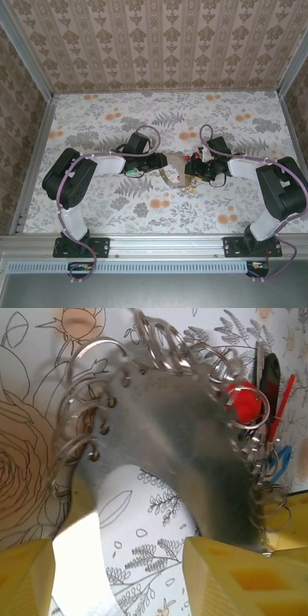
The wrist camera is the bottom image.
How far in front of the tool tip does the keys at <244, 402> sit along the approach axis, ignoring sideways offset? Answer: Something like 0.083 m.
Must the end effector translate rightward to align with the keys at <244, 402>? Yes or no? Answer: yes
